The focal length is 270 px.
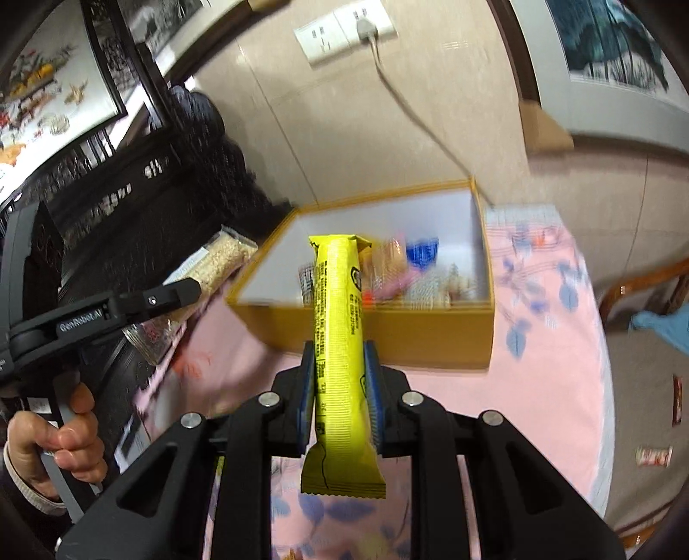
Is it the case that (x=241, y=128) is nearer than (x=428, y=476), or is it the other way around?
(x=428, y=476)

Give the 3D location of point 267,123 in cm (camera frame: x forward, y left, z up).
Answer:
(49.7, 16.5, 35.2)

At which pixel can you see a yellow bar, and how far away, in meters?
(340, 340), 0.111 meters

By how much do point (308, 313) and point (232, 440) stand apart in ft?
0.715

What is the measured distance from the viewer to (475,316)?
193mm

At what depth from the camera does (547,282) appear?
11.51 inches

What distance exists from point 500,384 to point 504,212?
0.353 m

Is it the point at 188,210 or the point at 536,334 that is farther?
the point at 188,210

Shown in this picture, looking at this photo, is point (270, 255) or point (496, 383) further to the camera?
point (270, 255)

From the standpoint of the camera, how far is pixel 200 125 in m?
0.446

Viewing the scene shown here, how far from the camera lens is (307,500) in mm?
217

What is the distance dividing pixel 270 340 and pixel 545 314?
388mm

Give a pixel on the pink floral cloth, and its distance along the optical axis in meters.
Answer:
(538, 388), 0.209 meters

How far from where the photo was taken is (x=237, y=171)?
521 mm

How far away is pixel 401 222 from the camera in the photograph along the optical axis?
0.420m

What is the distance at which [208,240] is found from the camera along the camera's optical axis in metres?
0.579

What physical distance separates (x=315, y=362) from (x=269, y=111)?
565 millimetres

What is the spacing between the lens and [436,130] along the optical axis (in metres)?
0.404

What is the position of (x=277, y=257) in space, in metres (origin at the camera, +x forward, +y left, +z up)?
(0.439, 0.110, 0.042)
